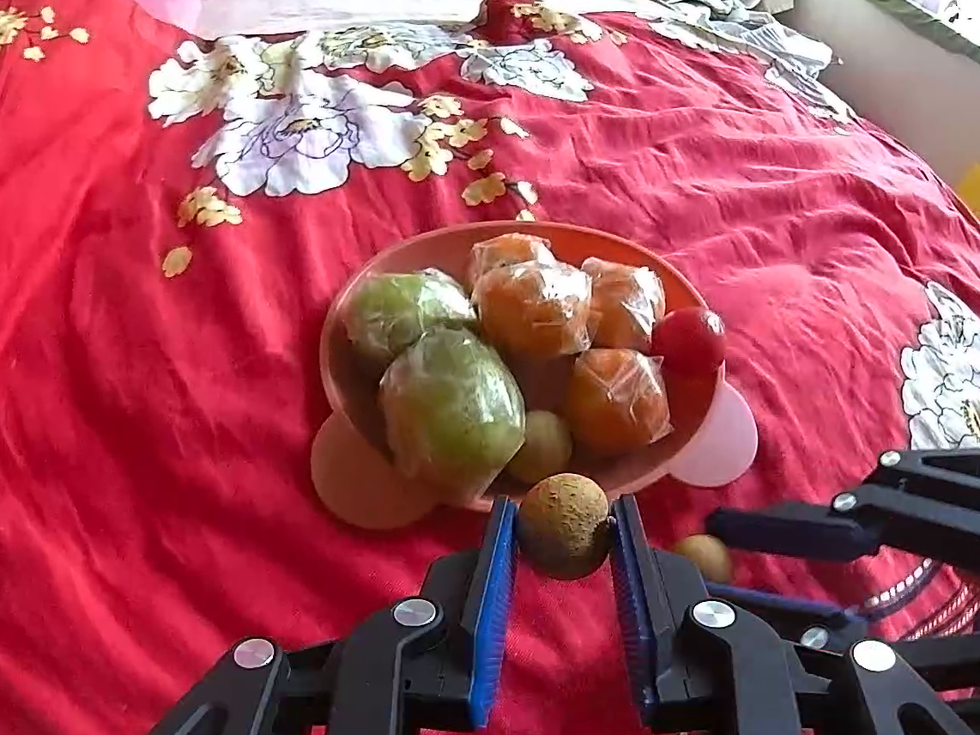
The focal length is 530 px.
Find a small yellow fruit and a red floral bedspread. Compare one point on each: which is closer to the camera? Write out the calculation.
Small yellow fruit: at (563, 515), depth: about 11.2 cm
Red floral bedspread: at (124, 221), depth: about 20.3 cm
Depths: 11.2 < 20.3
Answer: small yellow fruit
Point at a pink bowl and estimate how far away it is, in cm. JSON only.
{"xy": [348, 387], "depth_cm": 17.5}
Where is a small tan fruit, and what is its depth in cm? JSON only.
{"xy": [544, 453], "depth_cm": 17.8}
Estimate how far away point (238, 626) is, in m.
0.129
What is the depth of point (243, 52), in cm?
32.2
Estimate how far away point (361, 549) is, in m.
0.152
